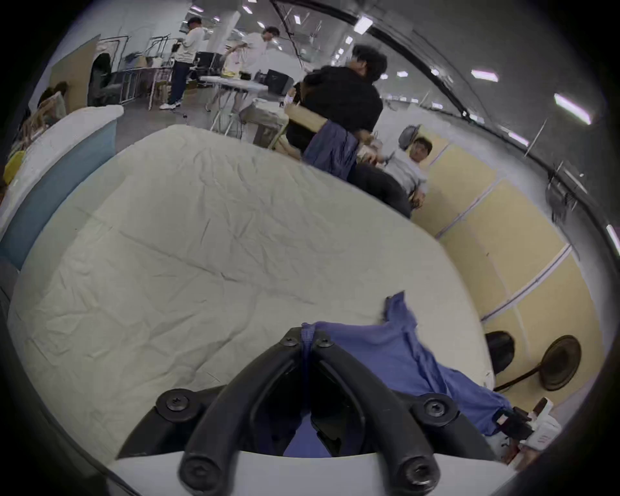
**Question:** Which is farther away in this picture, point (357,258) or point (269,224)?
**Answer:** point (357,258)

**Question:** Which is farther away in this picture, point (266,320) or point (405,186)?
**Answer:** point (405,186)

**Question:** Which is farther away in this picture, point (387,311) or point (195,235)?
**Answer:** point (387,311)

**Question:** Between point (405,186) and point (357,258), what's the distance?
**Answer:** ~1.235m

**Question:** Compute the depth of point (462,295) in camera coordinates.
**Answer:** ~0.870m

